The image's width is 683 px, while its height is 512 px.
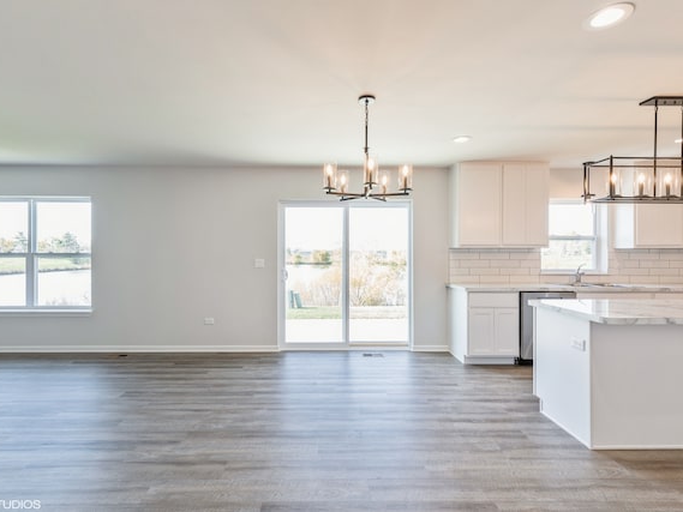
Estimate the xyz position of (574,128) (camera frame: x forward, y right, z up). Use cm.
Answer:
(369, 210, 115)

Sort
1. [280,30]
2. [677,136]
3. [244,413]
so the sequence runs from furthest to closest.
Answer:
[677,136], [244,413], [280,30]

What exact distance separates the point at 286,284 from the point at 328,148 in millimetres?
1966

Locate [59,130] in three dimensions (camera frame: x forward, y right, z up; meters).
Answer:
(3.56, -2.57, 1.15)

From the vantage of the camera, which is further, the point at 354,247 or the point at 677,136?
the point at 354,247

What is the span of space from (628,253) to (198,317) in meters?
5.68

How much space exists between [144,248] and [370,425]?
148 inches

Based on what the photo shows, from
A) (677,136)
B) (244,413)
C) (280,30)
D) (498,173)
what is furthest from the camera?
(498,173)

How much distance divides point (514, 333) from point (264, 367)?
293 cm

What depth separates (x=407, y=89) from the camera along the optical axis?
2752mm

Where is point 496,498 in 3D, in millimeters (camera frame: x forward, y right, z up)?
(2143, 817, -1283)

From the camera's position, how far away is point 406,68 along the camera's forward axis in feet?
8.02

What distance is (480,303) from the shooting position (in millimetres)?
4735

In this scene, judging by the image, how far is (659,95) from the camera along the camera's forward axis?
287cm

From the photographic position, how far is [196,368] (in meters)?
4.44

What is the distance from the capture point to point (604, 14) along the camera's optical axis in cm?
190

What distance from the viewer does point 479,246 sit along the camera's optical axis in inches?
199

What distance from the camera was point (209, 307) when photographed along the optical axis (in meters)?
5.20

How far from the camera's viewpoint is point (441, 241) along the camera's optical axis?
17.6 ft

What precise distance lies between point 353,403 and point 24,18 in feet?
10.9

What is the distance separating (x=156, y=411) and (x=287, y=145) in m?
2.78

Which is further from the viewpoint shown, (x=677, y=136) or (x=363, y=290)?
(x=363, y=290)

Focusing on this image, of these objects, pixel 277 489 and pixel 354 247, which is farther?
pixel 354 247
